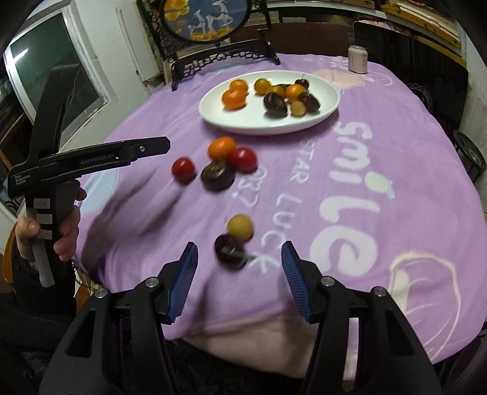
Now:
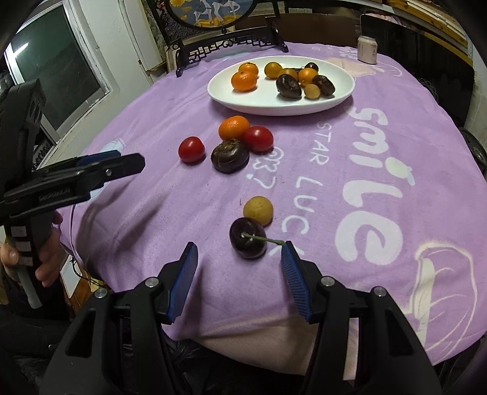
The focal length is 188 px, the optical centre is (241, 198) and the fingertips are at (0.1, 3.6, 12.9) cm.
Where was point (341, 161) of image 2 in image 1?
[320, 178]
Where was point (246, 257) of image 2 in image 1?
[229, 267]
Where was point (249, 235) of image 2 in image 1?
[229, 249]
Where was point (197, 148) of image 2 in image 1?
[188, 168]
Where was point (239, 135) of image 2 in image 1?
[226, 156]
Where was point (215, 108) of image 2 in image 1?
[206, 126]
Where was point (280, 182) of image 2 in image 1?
[262, 200]
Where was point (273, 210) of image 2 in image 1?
[253, 226]
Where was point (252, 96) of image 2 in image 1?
[241, 115]
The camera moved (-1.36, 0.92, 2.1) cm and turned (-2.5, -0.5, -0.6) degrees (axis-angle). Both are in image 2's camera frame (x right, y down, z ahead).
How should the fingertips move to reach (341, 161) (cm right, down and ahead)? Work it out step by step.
Match in image 1: (320, 178)
Lens distortion: too large to triangulate
Estimated depth ≈ 17.8 cm
Right of the camera ≈ 10.7 cm
Down from the camera ≈ -4.0 cm
From the fingertips = (right, down, depth) - fingertips = (10.7, -4.0, 17.8) - (0.1, 3.6, 12.9) = (10.6, -7.6, 4.9) cm
If I closed now, would that point be between the fingertips? no
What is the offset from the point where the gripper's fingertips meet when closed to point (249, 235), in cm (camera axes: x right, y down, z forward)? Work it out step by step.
Match in image 1: (229, 249)
Lens distortion: small
Without the rotation = (229, 249) rotated by (2.5, 0.5, 0.6) degrees = (230, 240)
Shift in x = 230 - 249 = -19 px
Pixels from centre = 230 - 241 = -11 px
Depth = (focal length × move right - pixels from centre × move ahead) / shift = (188 × (-1.36) - (-11) × 2.1) / (-19) = (-255.68 - (-23.1)) / (-19) = -232.58 / (-19) = 12.2 cm
Right of the camera = (x - centre x) × depth / focal length = (249 - 241) × 12.2 / 188 = 0.5 cm
Down from the camera = (y - centre y) × depth / focal length = (235 - 198) × 12.2 / 188 = 2.4 cm
From the fingertips = (right, down, depth) - fingertips = (0.5, 2.4, 12.2) - (0.1, 3.6, 12.9) = (0.4, -1.2, -0.7) cm
If I closed now, would that point be between the fingertips? maybe
